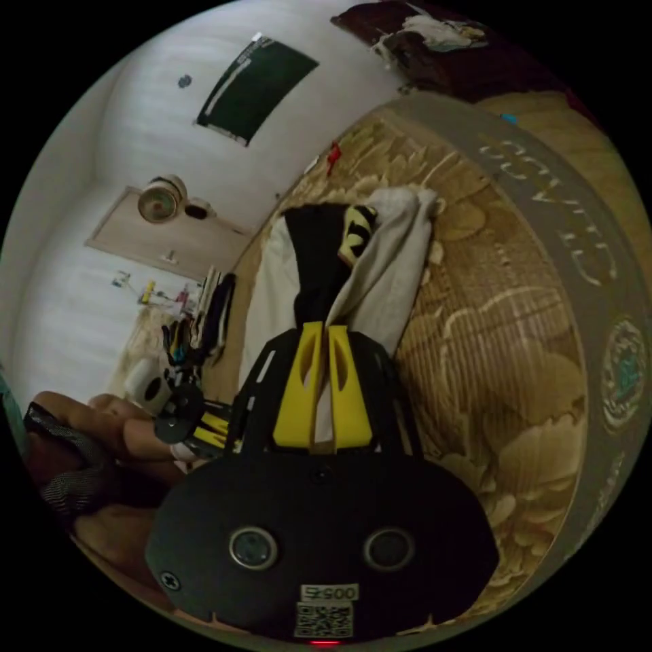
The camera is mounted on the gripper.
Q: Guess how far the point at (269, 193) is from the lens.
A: The distance from the camera to the point at (269, 193) is 209.9 centimetres.
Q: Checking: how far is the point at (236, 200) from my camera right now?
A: The scene depth at the point at (236, 200) is 209.5 centimetres.
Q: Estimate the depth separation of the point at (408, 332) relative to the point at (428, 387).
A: The front-to-back separation from the point at (428, 387) back to the point at (408, 332) is 2.6 centimetres.
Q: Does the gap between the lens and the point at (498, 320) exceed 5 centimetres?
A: yes
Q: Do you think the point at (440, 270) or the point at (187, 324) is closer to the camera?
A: In this photo, of the point at (440, 270) and the point at (187, 324), the one closer to the camera is the point at (440, 270).
